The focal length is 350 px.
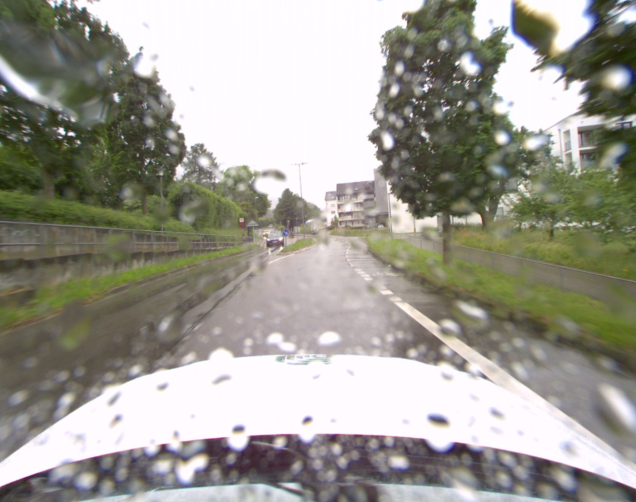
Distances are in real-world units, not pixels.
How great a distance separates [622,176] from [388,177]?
28.6 ft

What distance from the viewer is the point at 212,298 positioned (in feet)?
26.3

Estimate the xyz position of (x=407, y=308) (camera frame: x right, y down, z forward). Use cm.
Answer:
(164, 104, 674)

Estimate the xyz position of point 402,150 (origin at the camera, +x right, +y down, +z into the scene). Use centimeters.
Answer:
(295, -359, 1235)

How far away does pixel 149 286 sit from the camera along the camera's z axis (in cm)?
1166

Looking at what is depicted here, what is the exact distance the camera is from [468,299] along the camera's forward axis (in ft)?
24.6

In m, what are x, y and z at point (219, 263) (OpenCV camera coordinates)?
(-6.07, 0.69, 20.77)

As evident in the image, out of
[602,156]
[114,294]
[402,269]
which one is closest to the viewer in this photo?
[602,156]

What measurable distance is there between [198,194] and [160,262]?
1667 centimetres

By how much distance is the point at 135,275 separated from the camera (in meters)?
11.8

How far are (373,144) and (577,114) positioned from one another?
26.9ft

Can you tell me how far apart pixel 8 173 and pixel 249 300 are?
16853mm

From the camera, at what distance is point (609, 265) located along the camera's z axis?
54.8 ft

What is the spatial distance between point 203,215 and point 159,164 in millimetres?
9947

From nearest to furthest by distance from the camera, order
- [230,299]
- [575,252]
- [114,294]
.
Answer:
1. [230,299]
2. [114,294]
3. [575,252]

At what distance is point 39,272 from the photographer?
860 centimetres

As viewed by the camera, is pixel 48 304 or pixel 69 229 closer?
pixel 48 304

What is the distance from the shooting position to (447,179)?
514 inches

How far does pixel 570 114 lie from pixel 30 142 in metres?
16.3

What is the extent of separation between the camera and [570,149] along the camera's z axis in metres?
46.8

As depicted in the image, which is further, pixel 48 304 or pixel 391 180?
pixel 391 180

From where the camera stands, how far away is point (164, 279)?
1270 centimetres

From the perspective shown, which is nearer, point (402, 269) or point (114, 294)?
point (114, 294)
